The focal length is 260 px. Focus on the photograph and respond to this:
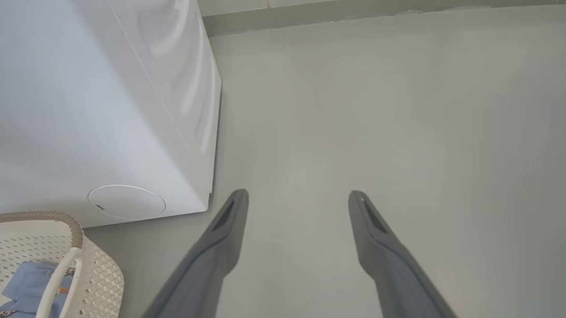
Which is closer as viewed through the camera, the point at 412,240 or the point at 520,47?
the point at 412,240

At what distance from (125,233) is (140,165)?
0.183 metres

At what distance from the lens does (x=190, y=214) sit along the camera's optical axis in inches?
17.40

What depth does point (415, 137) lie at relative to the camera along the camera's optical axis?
0.501 m

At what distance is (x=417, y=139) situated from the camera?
19.56 inches

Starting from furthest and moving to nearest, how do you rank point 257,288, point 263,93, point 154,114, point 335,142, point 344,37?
point 344,37, point 263,93, point 335,142, point 257,288, point 154,114

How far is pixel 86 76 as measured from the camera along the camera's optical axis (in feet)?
0.726

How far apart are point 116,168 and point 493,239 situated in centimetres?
52.9

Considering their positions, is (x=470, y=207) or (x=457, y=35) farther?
(x=457, y=35)

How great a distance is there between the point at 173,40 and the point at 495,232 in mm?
548

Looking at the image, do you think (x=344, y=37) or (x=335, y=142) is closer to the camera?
(x=335, y=142)

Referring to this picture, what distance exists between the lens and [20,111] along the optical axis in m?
0.242

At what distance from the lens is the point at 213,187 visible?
474 mm

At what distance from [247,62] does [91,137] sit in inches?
21.09

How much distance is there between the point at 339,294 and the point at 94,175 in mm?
352

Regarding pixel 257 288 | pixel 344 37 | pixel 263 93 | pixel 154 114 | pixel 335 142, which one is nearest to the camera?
pixel 154 114

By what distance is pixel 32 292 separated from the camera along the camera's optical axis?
0.351 m

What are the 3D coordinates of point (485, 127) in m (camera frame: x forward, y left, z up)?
(0.497, -0.405, 0.063)

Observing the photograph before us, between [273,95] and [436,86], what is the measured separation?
1.263ft

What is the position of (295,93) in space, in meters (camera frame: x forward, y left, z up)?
(0.625, -0.030, 0.160)

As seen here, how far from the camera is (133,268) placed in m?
0.394

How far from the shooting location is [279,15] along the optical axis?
0.843 metres

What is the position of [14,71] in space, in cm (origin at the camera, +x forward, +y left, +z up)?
(21.1, 22.8, 7.4)
